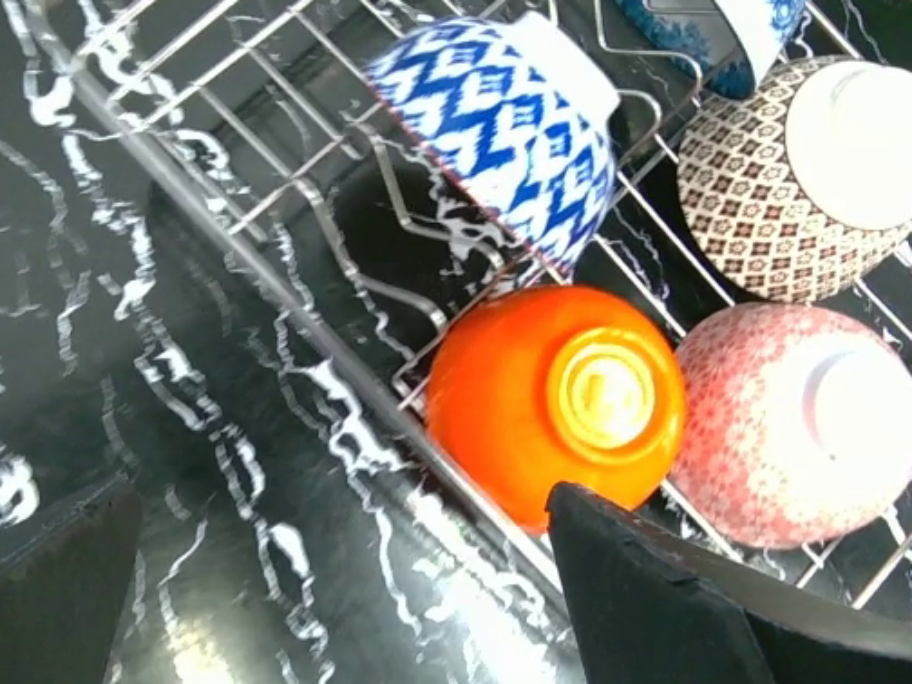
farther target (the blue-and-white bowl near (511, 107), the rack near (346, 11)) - the rack
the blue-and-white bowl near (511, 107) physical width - 9.1 cm
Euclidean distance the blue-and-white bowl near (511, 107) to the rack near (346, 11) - 17.4 cm
